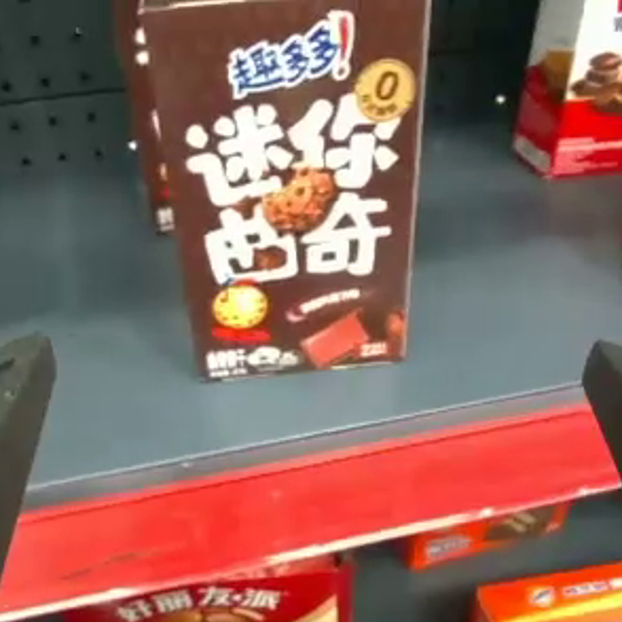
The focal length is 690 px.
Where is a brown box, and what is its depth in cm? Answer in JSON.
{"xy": [286, 72], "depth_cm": 22.2}
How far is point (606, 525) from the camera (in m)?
0.698
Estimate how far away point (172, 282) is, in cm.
36.4
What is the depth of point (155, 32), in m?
0.212
